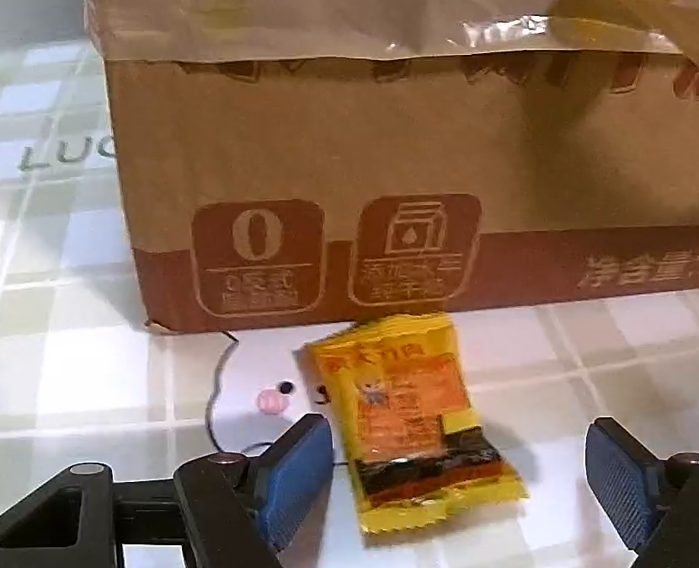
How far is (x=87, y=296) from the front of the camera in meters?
0.203

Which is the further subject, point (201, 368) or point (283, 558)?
point (201, 368)

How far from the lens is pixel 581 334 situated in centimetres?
20.6

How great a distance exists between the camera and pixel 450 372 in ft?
0.589

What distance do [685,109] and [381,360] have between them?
115 millimetres

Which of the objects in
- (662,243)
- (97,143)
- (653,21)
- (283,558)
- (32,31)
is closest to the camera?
(653,21)

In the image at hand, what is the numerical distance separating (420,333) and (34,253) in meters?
0.145

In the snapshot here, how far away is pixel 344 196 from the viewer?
16.2 centimetres

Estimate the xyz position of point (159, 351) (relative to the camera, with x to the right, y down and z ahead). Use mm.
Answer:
(-59, 21, 188)

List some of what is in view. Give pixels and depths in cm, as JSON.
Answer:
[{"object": "taped cardboard box", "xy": [468, 48], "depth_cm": 13.2}, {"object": "yellow-orange snack packet", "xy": [413, 416], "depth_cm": 16.6}]

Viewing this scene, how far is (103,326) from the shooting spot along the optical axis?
0.194m

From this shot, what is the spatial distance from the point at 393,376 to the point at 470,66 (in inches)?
3.43

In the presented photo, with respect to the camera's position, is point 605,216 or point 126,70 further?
point 605,216

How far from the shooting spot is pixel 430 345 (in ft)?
0.615

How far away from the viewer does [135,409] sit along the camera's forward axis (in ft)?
0.567

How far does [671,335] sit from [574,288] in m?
0.043

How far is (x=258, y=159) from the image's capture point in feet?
0.492

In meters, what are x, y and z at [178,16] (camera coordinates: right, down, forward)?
(-0.037, -0.055, 0.120)
